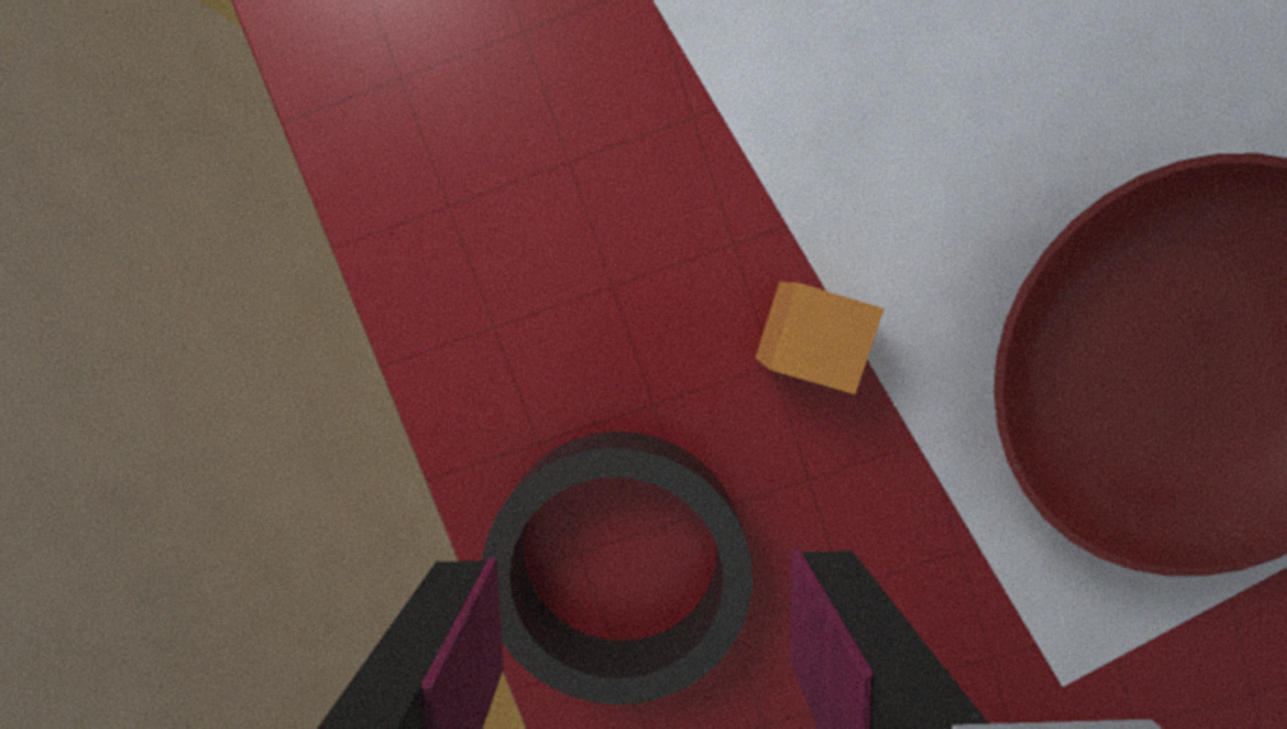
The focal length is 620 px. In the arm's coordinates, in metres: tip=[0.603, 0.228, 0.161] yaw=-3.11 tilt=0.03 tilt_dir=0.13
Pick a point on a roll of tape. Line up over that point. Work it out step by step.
Roll of tape: at (616, 659)
Where the gripper would land: (650, 434)
Gap right in the picture ≈ -0.015 m
Gap up in the picture ≈ -0.085 m
Picture right, in the arm's axes = (cos(yaw), sin(yaw)) = (cos(-3.11), sin(-3.11)) = (-1.000, -0.032)
Picture up, in the arm's axes = (-sin(yaw), cos(yaw)) = (0.032, -1.000)
Move = gap right × picture right + gap up × picture up = -0.015 × (-1.000, -0.032) + (-0.085) × (0.032, -1.000) = (0.012, 0.085) m
Goal = tip + move = (0.603, 0.228) + (0.012, 0.085) = (0.615, 0.313) m
Length of the move = √(0.012² + 0.085²) = 0.086 m
Lined up already (within 0.02 m)? 0.086 ≥ 0.02, so no
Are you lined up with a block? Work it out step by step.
Block: at (818, 336)
Where the gripper would land: (650, 434)
Gap right in the picture ≈ 0.056 m
Gap up in the picture ≈ 0.039 m
Picture right, in the arm's axes = (cos(yaw), sin(yaw)) = (cos(-3.11), sin(-3.11)) = (-1.000, -0.032)
Picture up, in the arm's axes = (-sin(yaw), cos(yaw)) = (0.032, -1.000)
Move = gap right × picture right + gap up × picture up = 0.056 × (-1.000, -0.032) + 0.039 × (0.032, -1.000) = (-0.055, -0.041) m
Goal = tip + move = (0.603, 0.228) + (-0.055, -0.041) = (0.548, 0.187) m
Length of the move = √((-0.055)² + (-0.041)²) = 0.069 m
Lined up (within 0.02 m)? 0.069 ≥ 0.02, so no
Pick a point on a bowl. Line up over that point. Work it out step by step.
Bowl: at (1158, 371)
Where the gripper would land: (650, 434)
Gap right in the picture ≈ 0.186 m
Gap up in the picture ≈ 0.020 m
Picture right, in the arm's axes = (cos(yaw), sin(yaw)) = (cos(-3.11), sin(-3.11)) = (-1.000, -0.032)
Picture up, in the arm's axes = (-sin(yaw), cos(yaw)) = (0.032, -1.000)
Move = gap right × picture right + gap up × picture up = 0.186 × (-1.000, -0.032) + 0.020 × (0.032, -1.000) = (-0.185, -0.026) m
Goal = tip + move = (0.603, 0.228) + (-0.185, -0.026) = (0.418, 0.202) m
Length of the move = √((-0.185)² + (-0.026)²) = 0.187 m
Lined up already (within 0.02 m)? 0.187 ≥ 0.02, so no
